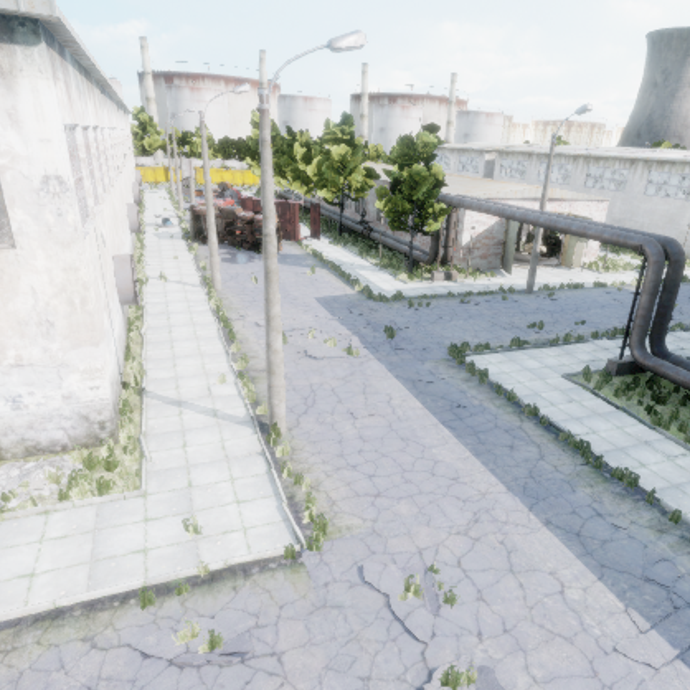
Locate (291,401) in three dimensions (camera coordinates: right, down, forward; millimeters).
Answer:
(-1733, 1950, 17734)

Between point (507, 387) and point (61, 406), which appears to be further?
point (507, 387)

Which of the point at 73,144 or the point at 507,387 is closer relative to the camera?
the point at 73,144

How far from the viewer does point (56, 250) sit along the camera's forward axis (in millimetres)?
13176

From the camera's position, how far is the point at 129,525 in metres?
11.9

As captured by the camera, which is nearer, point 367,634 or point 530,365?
point 367,634

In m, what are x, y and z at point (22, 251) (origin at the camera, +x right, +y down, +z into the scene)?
(-7.28, -2.06, 12.98)

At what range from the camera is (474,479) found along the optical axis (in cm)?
1352

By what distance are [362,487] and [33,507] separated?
756cm

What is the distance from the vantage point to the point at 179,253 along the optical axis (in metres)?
40.1

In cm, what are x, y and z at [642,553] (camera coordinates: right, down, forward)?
(660, 463, 1083)

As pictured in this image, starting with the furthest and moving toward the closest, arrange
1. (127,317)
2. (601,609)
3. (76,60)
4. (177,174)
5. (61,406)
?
(177,174) → (127,317) → (76,60) → (61,406) → (601,609)

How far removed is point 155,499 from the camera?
1280 cm

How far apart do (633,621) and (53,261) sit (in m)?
14.7

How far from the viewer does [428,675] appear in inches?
325

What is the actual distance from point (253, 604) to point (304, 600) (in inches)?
37.2

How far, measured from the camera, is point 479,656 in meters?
8.57

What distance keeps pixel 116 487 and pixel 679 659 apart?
1255cm

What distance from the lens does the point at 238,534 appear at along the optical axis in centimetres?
1161

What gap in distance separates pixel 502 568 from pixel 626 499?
4547mm

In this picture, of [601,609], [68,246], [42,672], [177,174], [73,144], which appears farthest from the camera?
[177,174]

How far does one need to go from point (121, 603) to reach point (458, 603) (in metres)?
6.29

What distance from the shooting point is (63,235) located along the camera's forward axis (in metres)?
13.1
